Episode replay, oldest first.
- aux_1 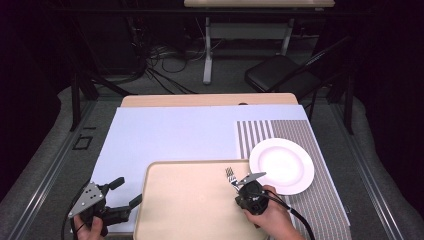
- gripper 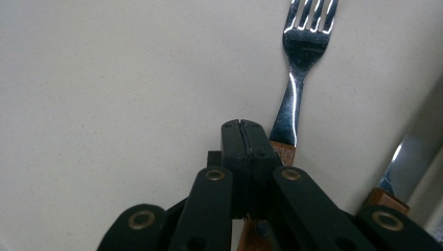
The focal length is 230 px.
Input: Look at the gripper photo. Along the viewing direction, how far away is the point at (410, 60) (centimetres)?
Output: ~11.3 cm
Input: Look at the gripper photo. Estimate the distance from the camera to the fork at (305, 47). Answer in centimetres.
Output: ~11.9 cm
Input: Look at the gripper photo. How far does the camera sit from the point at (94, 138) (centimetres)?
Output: ~12.1 cm
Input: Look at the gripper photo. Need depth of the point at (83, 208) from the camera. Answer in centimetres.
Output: ~11.4 cm
